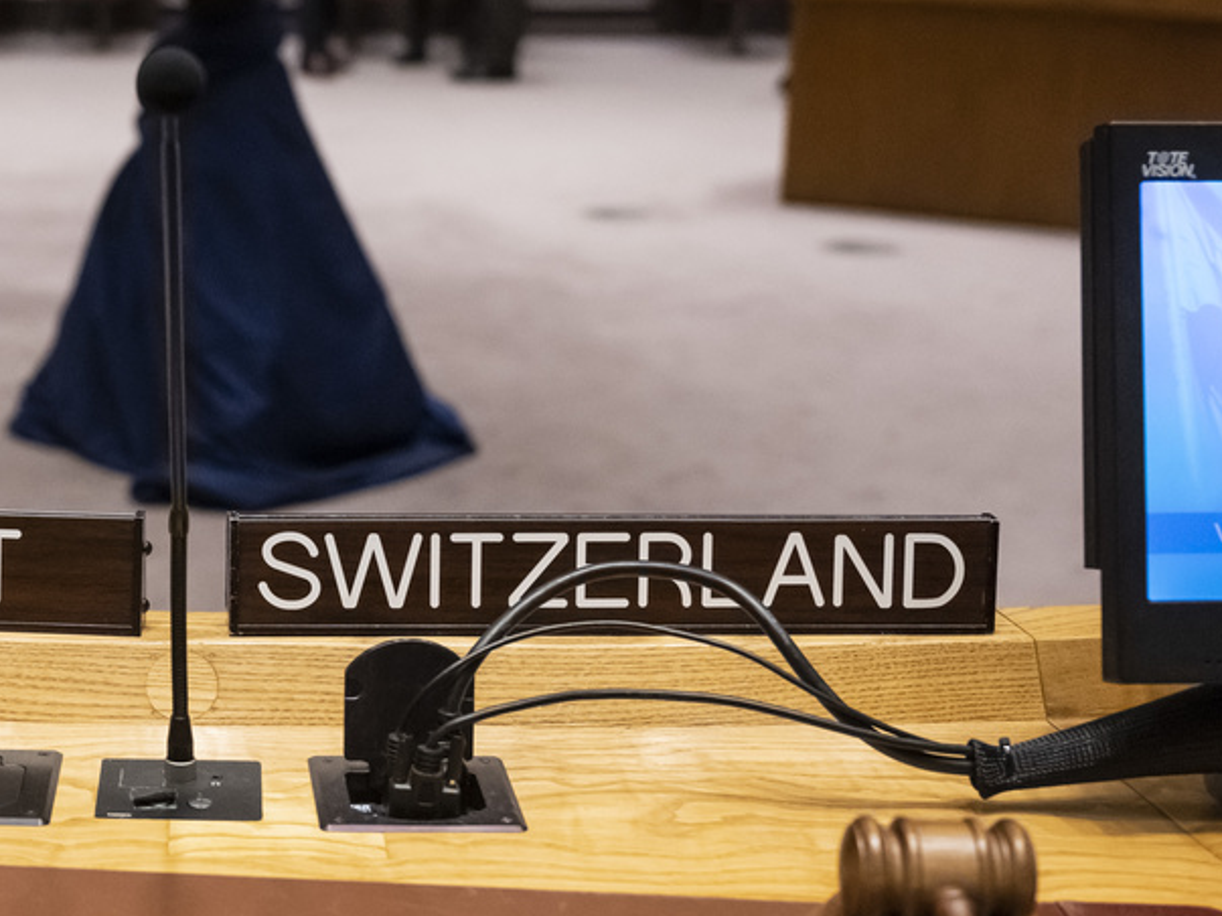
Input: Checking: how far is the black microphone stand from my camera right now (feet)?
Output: 5.7 ft
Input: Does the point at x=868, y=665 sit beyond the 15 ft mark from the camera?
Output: no
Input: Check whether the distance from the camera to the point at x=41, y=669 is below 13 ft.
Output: yes
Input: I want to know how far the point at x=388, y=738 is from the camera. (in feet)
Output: 5.6 ft
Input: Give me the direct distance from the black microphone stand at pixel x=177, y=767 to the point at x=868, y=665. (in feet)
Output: 1.3 ft
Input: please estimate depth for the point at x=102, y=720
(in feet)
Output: 6.1 ft
